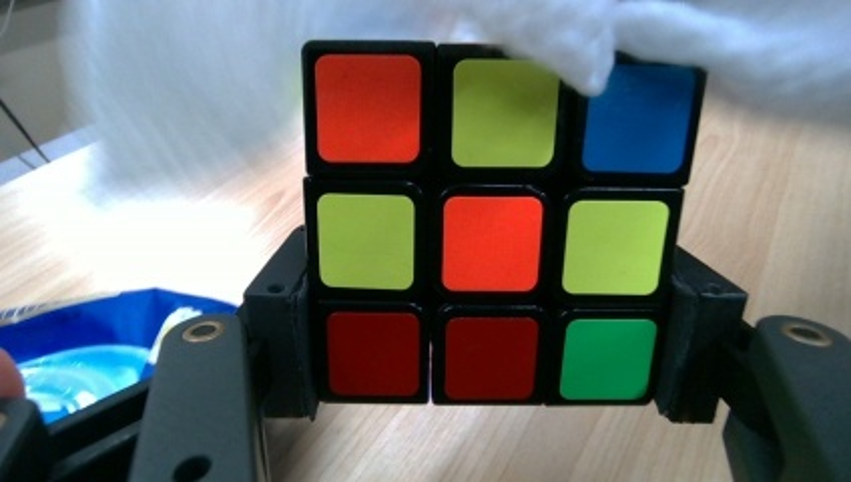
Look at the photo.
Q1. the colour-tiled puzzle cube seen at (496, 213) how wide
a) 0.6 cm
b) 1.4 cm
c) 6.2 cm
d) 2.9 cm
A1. c

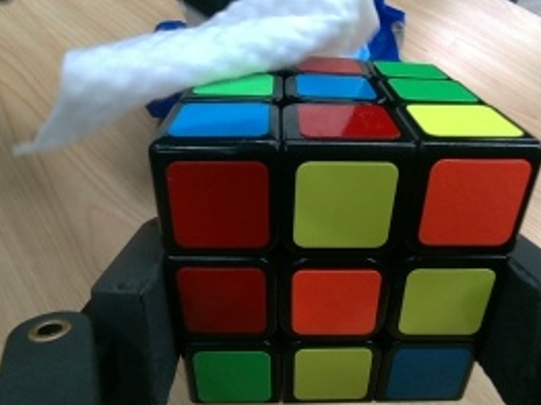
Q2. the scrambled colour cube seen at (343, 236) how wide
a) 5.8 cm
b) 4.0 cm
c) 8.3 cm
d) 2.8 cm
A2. a

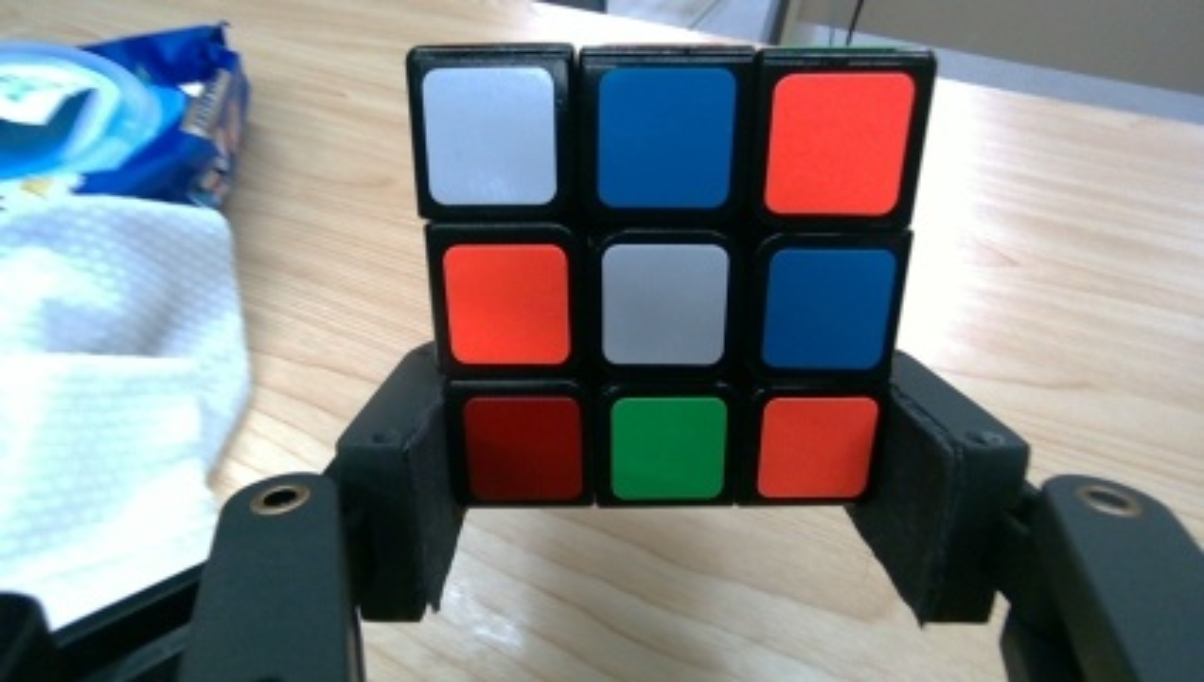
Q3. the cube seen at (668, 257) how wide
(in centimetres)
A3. 1.5 cm.

